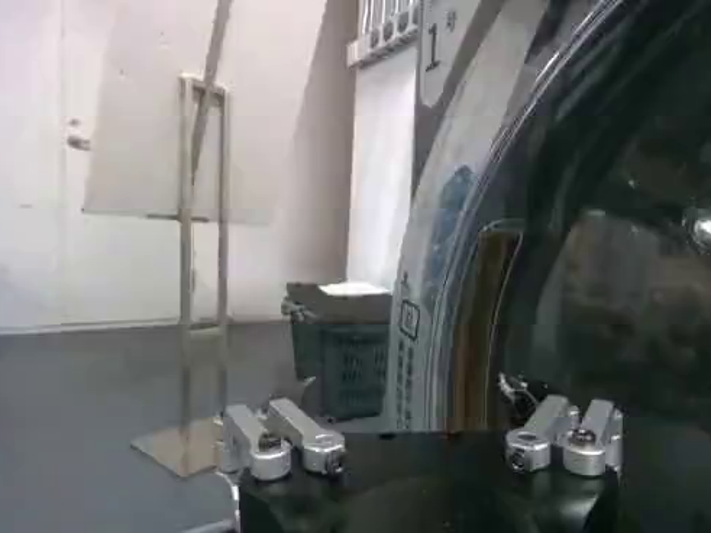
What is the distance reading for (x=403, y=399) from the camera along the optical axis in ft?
0.941

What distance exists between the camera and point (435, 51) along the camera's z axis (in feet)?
1.081

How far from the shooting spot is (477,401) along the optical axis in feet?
0.873

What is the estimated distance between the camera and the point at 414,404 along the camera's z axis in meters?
0.277

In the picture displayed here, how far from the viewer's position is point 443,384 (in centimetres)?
26.5

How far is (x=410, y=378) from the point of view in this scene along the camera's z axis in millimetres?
280

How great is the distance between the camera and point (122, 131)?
119.4 centimetres

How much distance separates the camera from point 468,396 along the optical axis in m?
0.265
